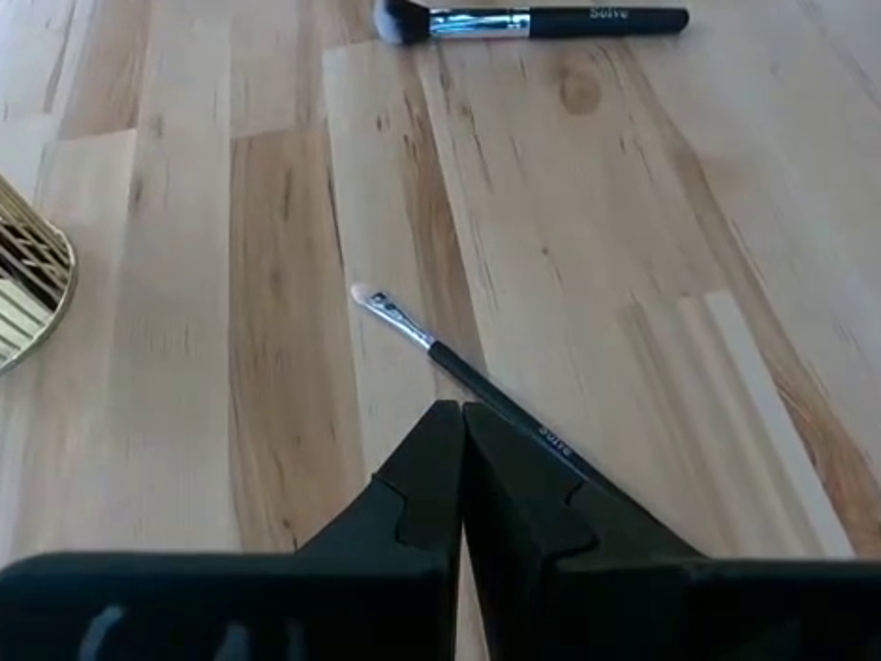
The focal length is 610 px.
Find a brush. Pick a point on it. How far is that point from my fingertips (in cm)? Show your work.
Where the fingertips would meet: at (470, 436), depth ~ 11.0 cm
Brush: at (412, 23), depth ~ 27.9 cm
Ahead = object depth - fingertip depth = 27.9 - 11.0 = 16.9 cm
Right of the fingertips ~ -1.1 cm
Down from the fingertips ~ -16.0 cm
Total distance = sqrt(ahead**2 + right**2 + down**2) = sqrt(16.9**2 + (-1.1)**2 + (-16.0)**2) = 23.3 cm
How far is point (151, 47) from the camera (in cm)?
30.5
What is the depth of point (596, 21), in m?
0.268
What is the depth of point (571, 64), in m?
0.268
